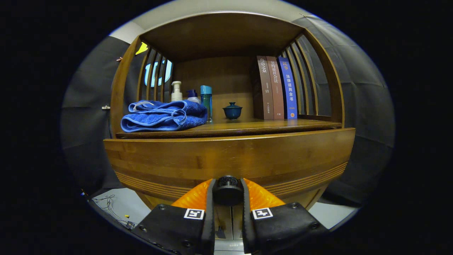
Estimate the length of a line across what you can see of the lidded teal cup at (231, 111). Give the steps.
Physical span ~ 6.6 cm
Opposite edges: (226, 117), (239, 105)
Span in pixels = sqrt((239 - 226)**2 + (117 - 105)**2) = 18 px
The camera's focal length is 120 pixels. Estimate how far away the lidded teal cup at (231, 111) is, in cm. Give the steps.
Depth = focal length * physical span / span in pixels = 120 * 6.6 / 18 = 44.0 cm
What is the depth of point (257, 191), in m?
0.107
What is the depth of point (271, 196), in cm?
9.3
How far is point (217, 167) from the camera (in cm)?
14.6
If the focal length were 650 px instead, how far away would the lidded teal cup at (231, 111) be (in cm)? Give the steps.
Depth = focal length * physical span / span in pixels = 650 * 6.6 / 18 = 238.3 cm
